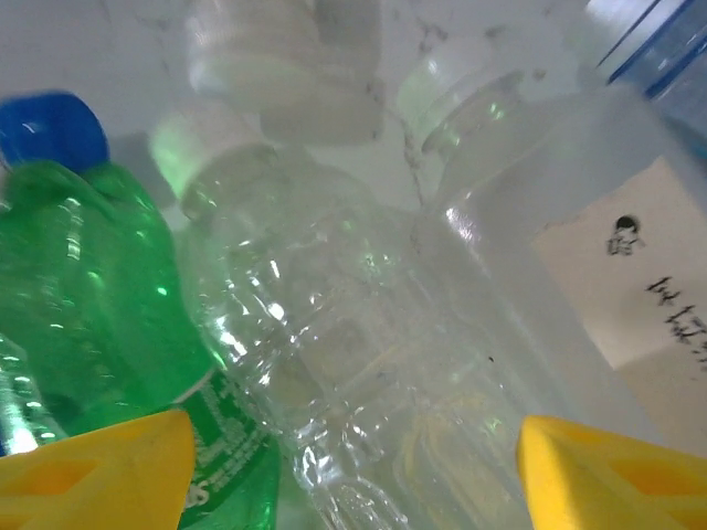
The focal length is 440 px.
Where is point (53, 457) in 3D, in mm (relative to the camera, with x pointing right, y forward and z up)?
(-49, 71, -31)

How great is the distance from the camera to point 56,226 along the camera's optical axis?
11.9cm

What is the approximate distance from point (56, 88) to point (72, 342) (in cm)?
11.3

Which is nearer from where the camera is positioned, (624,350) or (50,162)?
(624,350)

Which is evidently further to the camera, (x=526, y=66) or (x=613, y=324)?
(x=526, y=66)

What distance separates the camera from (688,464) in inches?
2.71

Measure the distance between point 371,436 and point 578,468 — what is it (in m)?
0.038

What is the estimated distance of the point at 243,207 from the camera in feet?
0.372

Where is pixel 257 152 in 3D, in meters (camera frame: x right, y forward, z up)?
(-0.028, 0.125, 0.033)

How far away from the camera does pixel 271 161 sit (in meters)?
0.125

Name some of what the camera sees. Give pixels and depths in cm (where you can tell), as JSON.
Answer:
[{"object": "green bottle", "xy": [88, 298], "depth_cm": 12.2}, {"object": "clear bottle", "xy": [365, 353]}]

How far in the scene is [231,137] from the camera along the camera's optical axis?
0.416 ft

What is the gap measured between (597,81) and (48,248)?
178 millimetres

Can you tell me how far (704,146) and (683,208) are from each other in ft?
0.123

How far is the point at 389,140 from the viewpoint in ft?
0.506

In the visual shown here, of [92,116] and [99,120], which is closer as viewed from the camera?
[92,116]

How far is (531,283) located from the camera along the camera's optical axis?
0.094 m

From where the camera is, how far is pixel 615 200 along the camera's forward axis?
0.090 meters
